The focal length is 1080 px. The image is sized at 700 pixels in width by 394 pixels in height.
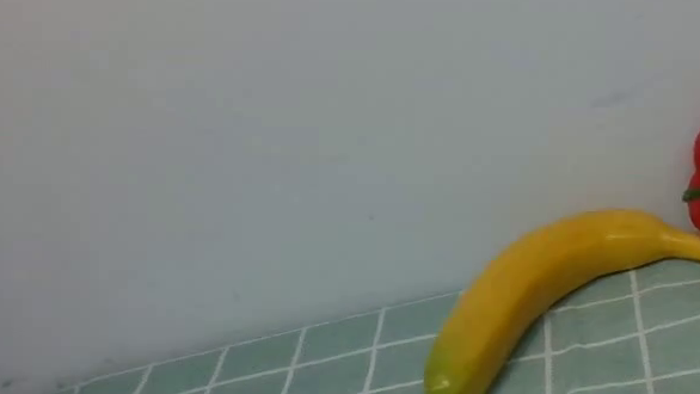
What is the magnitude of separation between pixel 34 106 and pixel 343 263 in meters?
0.184

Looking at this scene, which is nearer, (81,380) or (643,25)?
(643,25)

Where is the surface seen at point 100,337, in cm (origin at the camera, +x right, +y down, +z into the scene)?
(-14.6, 8.4, 66.4)

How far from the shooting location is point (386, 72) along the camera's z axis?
0.571 metres

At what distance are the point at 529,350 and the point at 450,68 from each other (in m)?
0.154

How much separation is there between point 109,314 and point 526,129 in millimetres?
270

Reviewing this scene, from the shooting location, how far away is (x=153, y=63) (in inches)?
23.05

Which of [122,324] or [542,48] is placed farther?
[122,324]

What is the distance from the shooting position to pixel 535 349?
52.0 cm

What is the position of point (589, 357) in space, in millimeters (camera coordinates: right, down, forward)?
(112, 76, 497)

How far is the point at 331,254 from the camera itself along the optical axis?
24.47 inches

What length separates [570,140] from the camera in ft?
1.883

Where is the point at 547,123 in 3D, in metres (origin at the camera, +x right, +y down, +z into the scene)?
(0.106, -0.040, 0.572)

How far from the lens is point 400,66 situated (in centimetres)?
56.8

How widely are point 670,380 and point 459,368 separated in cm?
9.5

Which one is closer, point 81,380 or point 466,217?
point 466,217

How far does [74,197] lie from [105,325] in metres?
0.083

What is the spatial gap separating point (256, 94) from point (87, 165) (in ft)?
0.342

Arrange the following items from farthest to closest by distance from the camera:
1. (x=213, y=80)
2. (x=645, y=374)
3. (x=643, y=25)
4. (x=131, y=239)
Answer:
(x=131, y=239) > (x=213, y=80) > (x=643, y=25) > (x=645, y=374)

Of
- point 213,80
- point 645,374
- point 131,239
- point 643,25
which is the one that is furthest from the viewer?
point 131,239

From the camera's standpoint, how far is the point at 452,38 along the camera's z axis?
55.9 cm

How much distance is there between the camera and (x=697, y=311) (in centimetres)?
50.3

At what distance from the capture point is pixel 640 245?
1.812 feet
